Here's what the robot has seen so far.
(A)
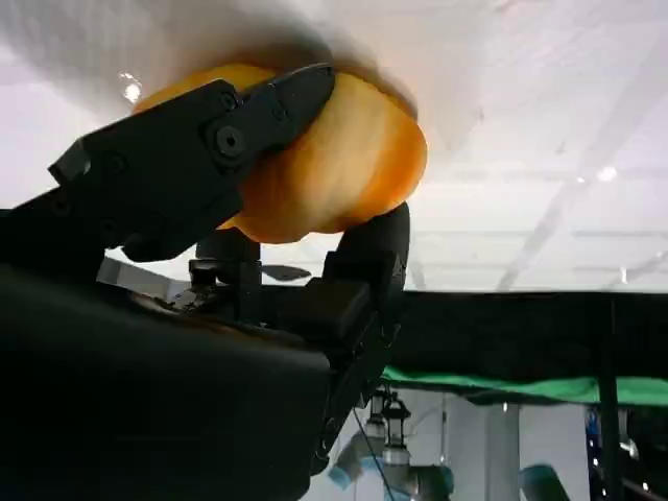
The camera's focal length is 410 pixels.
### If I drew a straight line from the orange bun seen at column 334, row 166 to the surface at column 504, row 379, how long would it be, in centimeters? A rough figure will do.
68

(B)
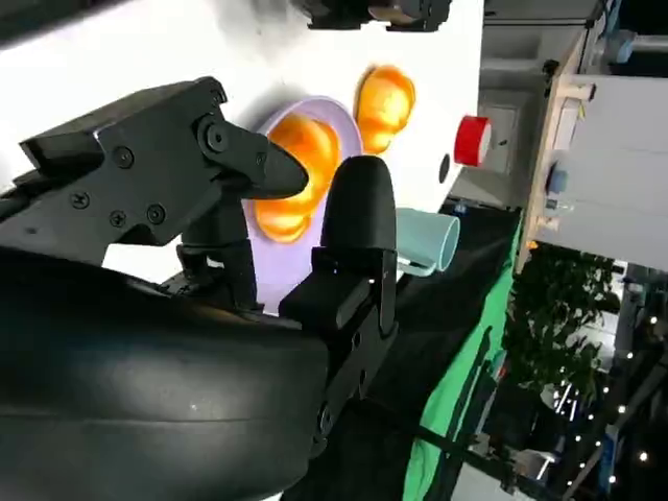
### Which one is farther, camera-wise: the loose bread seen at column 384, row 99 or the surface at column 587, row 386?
surface at column 587, row 386

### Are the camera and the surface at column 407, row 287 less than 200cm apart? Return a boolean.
True

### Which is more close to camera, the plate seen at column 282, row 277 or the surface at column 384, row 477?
plate seen at column 282, row 277

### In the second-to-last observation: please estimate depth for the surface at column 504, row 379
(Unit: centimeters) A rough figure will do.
69

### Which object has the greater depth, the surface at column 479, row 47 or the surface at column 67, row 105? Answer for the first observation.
surface at column 67, row 105

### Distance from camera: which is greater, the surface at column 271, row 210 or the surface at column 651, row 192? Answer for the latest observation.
surface at column 651, row 192

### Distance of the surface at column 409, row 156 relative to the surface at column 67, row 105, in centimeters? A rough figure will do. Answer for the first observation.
15

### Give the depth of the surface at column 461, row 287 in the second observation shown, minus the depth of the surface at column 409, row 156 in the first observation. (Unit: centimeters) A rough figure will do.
92

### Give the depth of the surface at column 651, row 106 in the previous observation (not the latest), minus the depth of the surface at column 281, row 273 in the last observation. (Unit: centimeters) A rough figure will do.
-24

